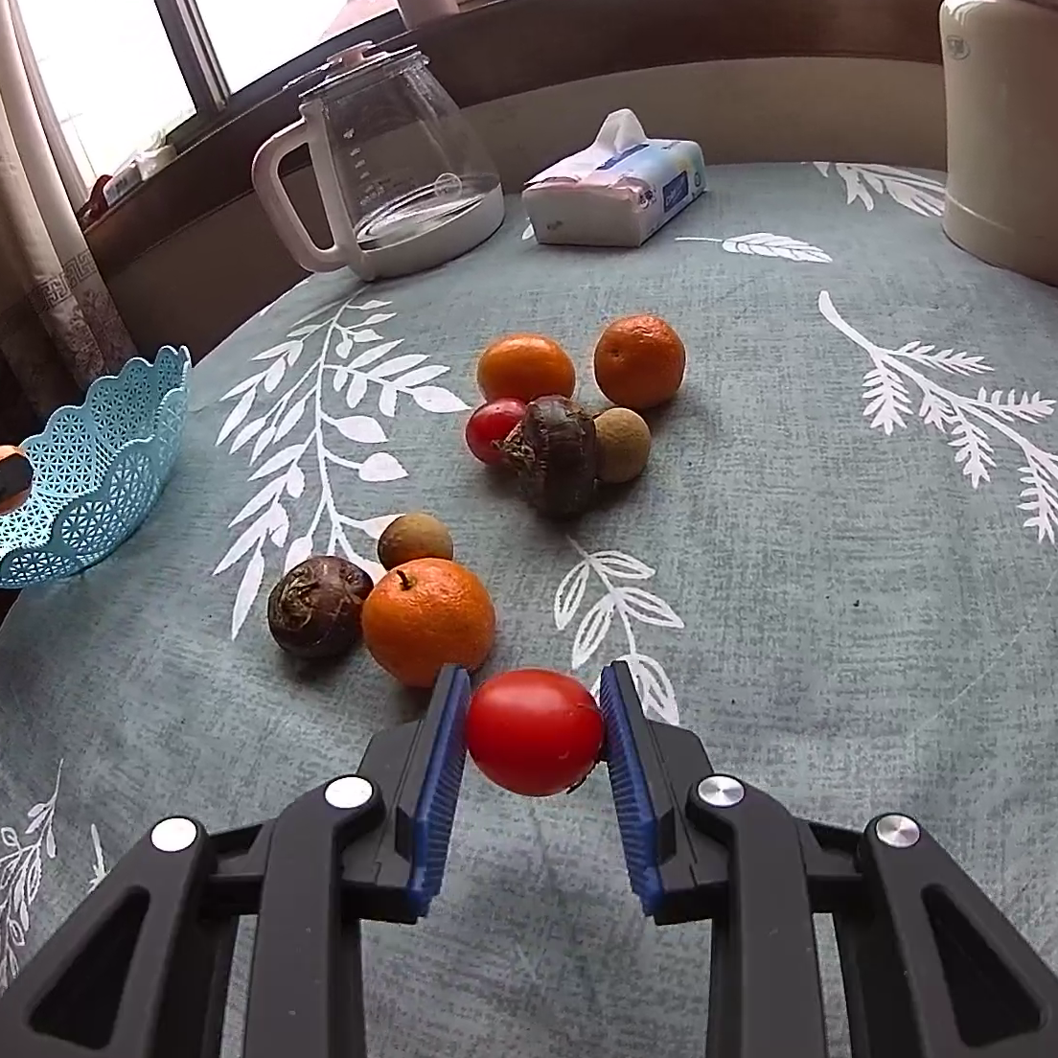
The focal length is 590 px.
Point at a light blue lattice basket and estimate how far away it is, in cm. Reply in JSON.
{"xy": [52, 543], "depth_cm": 22.1}
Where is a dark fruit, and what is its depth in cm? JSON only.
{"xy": [318, 600], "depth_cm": 18.9}
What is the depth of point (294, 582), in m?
0.195
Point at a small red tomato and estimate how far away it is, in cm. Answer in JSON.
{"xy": [531, 725], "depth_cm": 10.4}
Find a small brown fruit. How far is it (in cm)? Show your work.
Location: (414, 535)
Edges: (377, 545), (449, 533)
Size in the image = √((449 - 377)² + (545 - 533)²) = 73 px
True size ≈ 2.5 cm
Distance from the camera = focal length × true size / size in the image = 590 × 2.5 / 73 = 20.2 cm
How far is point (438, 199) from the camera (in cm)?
43.3
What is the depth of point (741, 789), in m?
0.076
